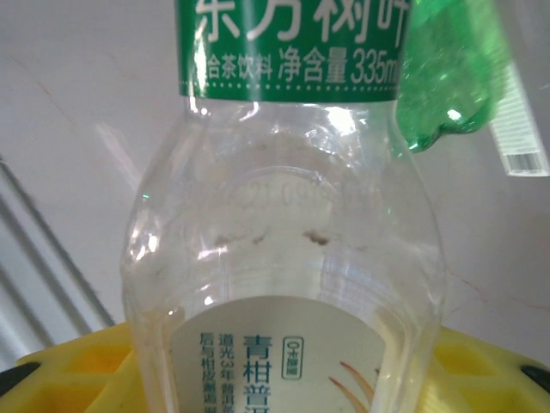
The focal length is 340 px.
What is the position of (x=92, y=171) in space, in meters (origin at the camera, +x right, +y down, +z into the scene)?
(-0.123, -0.024, 0.228)

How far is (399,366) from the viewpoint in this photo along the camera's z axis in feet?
0.212

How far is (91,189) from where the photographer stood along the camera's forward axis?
0.753ft

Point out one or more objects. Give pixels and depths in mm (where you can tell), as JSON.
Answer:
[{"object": "clear bottle", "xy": [283, 284]}, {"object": "green bottle", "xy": [448, 86], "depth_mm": 164}]

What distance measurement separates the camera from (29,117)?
22.6cm

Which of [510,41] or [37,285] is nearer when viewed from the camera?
[510,41]

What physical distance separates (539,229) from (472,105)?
0.110m

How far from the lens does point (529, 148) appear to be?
0.175 meters

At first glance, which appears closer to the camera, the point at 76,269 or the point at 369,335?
the point at 369,335

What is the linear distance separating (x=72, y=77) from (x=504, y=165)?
0.941ft

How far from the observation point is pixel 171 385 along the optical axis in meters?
0.061

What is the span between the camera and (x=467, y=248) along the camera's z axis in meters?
0.222

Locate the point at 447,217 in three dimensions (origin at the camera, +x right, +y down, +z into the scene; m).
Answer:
(0.114, 0.007, 0.220)

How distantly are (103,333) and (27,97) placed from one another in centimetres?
22.1

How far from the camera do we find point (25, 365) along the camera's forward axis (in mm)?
60

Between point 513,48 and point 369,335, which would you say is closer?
point 369,335

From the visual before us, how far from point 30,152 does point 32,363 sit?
21.6 cm

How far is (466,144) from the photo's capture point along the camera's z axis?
214 millimetres
